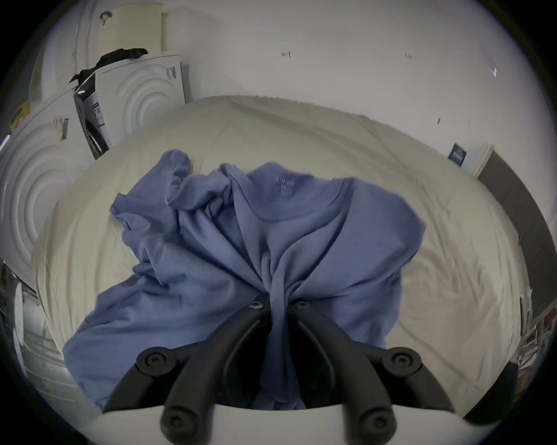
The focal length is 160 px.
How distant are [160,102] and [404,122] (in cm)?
137.6

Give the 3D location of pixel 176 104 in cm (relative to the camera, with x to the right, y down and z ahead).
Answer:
(-59.1, -69.1, 67.1)

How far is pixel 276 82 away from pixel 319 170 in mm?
870

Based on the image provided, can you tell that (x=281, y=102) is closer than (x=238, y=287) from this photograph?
No

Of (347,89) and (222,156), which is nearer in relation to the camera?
(222,156)

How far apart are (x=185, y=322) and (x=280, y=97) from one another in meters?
1.050

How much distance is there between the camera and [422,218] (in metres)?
0.188

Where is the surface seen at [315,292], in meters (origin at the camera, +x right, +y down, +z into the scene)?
(0.026, 0.049, 0.107)

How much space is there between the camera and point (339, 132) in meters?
0.354

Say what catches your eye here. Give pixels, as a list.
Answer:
- collar (289, 208)

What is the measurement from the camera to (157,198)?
0.545ft

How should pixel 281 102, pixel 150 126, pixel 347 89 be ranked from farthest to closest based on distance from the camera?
pixel 347 89
pixel 281 102
pixel 150 126

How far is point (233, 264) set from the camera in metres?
0.125

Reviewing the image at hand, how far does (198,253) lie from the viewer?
0.445 feet

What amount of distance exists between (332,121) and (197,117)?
40.7 cm

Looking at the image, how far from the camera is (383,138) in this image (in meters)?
0.420

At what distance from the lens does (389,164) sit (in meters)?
0.277

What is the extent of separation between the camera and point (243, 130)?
31.0cm
